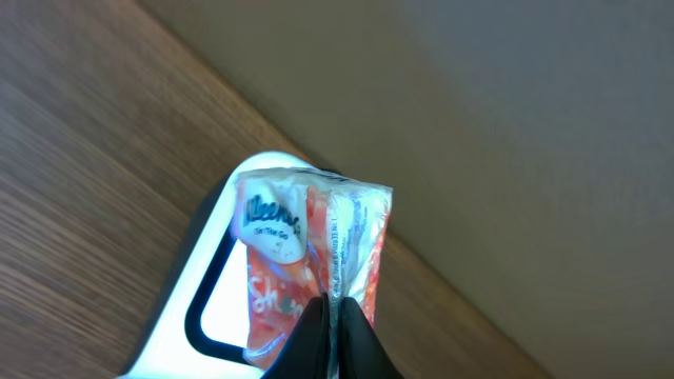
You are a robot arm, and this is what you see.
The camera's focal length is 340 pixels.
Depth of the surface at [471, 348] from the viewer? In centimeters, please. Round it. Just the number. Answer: 35
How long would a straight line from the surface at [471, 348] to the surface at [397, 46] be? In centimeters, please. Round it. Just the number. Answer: 31
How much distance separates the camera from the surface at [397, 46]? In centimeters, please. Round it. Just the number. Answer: 19
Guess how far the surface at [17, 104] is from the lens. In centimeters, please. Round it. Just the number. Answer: 18
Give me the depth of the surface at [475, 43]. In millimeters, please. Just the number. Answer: 168
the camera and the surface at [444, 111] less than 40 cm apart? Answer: Yes
